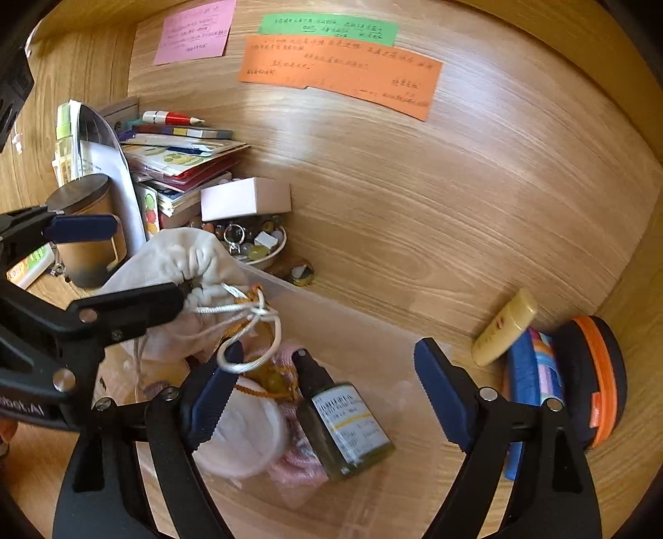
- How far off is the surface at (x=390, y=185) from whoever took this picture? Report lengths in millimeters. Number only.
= 236
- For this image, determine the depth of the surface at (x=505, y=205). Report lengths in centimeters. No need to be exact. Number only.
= 20
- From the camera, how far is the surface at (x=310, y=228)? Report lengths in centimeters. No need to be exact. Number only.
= 29
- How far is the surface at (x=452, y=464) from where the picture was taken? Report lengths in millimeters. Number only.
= 164
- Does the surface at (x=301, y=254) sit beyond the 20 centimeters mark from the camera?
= yes
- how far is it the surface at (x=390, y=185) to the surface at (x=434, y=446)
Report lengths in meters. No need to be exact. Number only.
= 0.25
